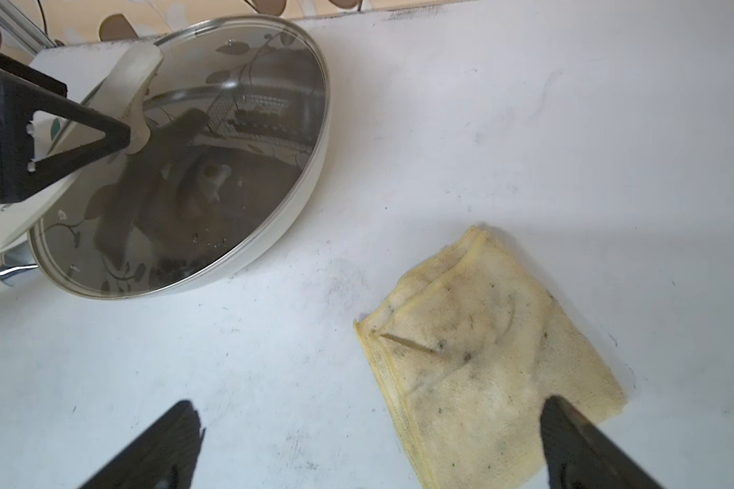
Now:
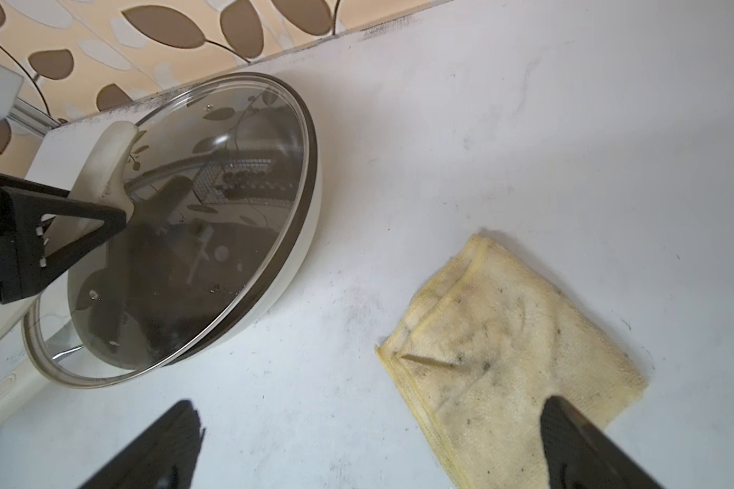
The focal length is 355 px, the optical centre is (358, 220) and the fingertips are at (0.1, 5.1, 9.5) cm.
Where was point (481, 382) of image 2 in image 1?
[459, 373]
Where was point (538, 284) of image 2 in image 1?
[531, 284]
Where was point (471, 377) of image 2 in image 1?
[450, 365]
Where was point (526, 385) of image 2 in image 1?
[505, 383]
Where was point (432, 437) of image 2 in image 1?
[400, 421]
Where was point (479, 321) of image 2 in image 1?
[466, 311]
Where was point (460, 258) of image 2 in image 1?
[455, 247]
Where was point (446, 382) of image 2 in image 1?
[424, 366]
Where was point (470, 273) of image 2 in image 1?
[464, 264]
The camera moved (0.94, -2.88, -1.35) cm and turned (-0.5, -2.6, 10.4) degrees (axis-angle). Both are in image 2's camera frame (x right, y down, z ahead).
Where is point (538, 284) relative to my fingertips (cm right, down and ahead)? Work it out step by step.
Match in image 1: (531, 284)
Lens distortion: small
With the camera's turn undone = (531, 284) rotated by (0.5, 2.6, -10.4) degrees = (560, 248)
Disparity in y = 248 - 284 = -36 px
Pixels from centre = 248 - 220 = 28 px
Depth = (focal length · move down - pixels from centre · move ahead) / disparity = (355 · (-2.88) - 28 · (-1.35)) / (-36) = (-1022.4 - (-37.8)) / (-36) = -984.6 / (-36) = 27.4 cm
Right of the camera ≈ 13.9 cm
Down from the camera ≈ 4.6 cm
From the fingertips = (right, down, depth) - fingertips = (13.9, 4.6, 27.4) - (0.1, 5.1, 9.5) = (13.8, -0.5, 17.9) cm
If I closed now, would that point be between the fingertips? no
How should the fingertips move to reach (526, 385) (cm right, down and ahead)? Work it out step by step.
Match in image 1: (505, 383)
Lens distortion: small
With the camera's turn undone = (505, 383) rotated by (0.5, 2.6, -10.4) degrees = (551, 352)
Disparity in y = 352 - 385 = -33 px
Pixels from centre = 352 - 220 = 132 px
Depth = (focal length · move down - pixels from centre · move ahead) / disparity = (355 · (-2.88) - 132 · (-1.35)) / (-33) = (-1022.4 - (-178.2)) / (-33) = -844.2 / (-33) = 25.6 cm
Right of the camera ≈ 12.0 cm
Down from the camera ≈ 11.1 cm
From the fingertips = (right, down, depth) - fingertips = (12.0, 11.1, 25.6) - (0.1, 5.1, 9.5) = (11.9, 6.0, 16.1) cm
If I closed now, would that point be between the fingertips? no
